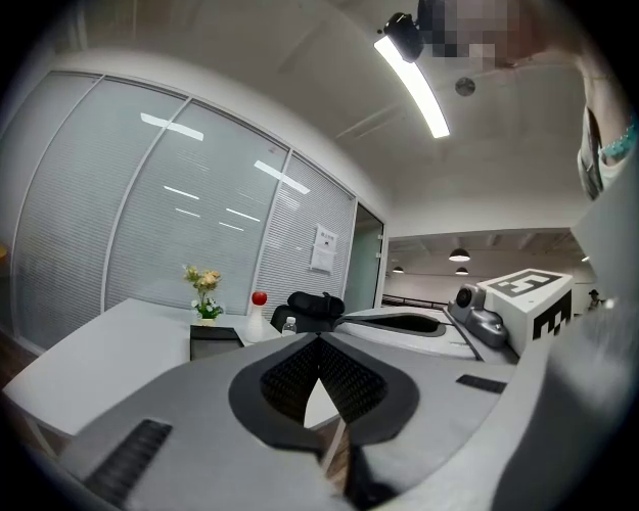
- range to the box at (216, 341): 50 cm.
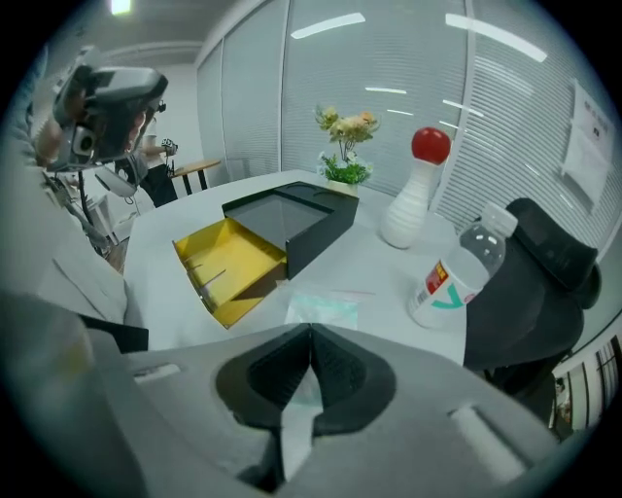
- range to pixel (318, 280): 25 cm.
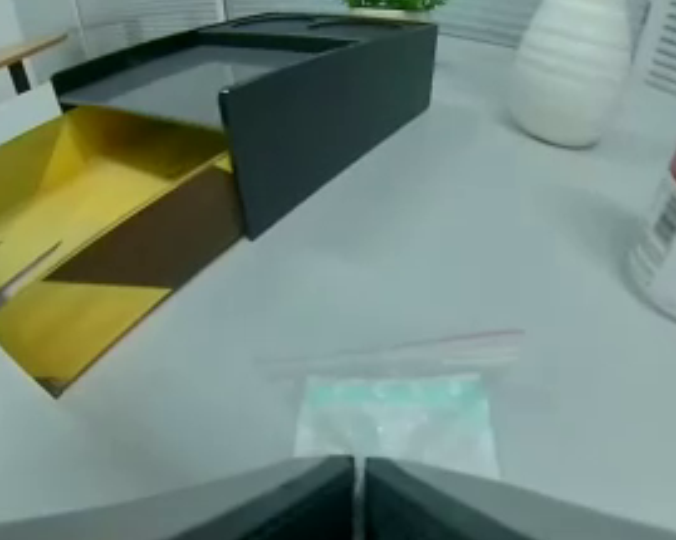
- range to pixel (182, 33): 31 cm.
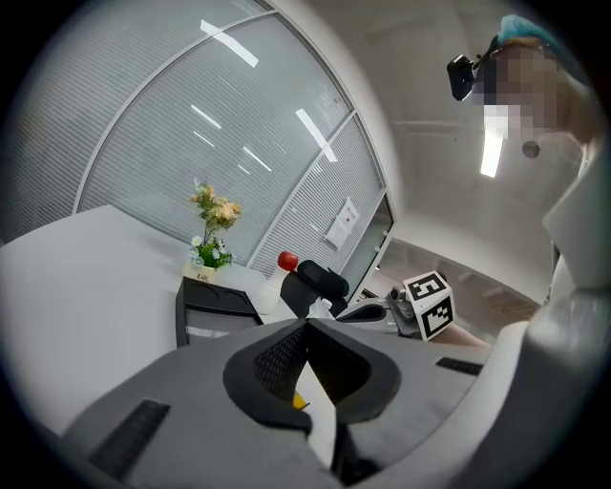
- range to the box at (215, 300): 32 cm.
